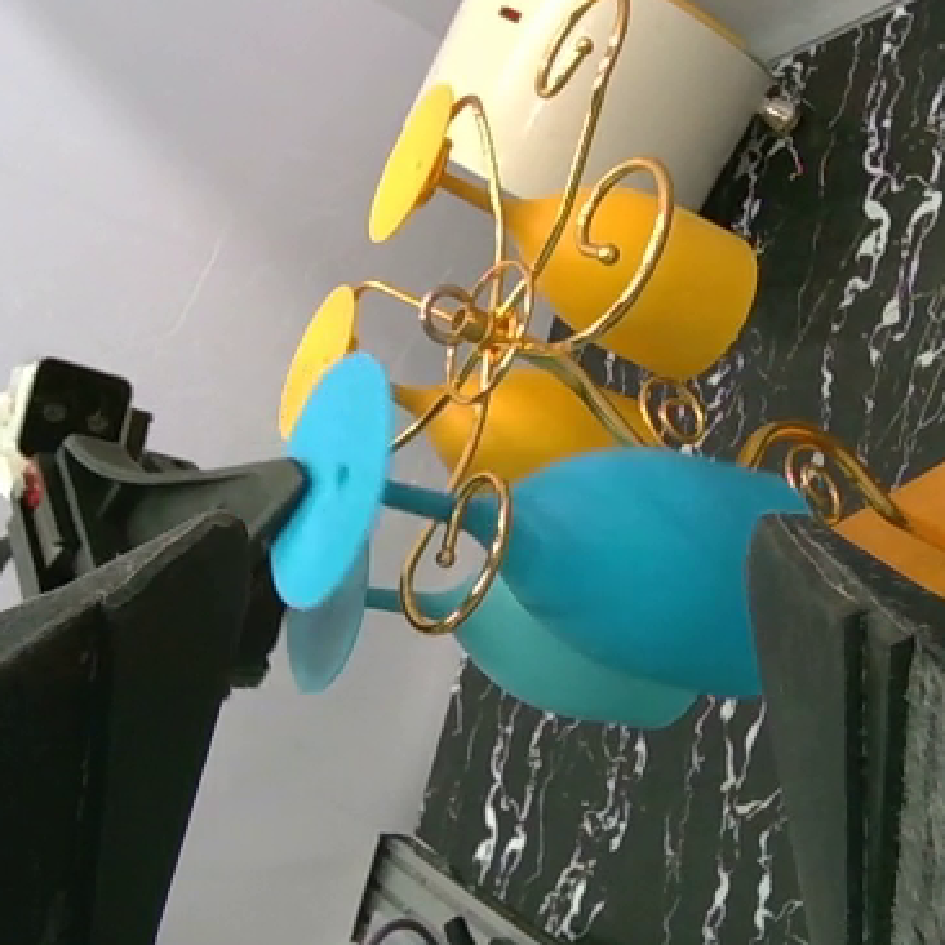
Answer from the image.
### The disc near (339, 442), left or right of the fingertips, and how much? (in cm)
Something like 5.1 centimeters left.

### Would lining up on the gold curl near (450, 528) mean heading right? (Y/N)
N.

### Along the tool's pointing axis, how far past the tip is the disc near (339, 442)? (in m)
0.099 meters.

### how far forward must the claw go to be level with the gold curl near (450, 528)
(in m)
Approx. 0.082 meters.

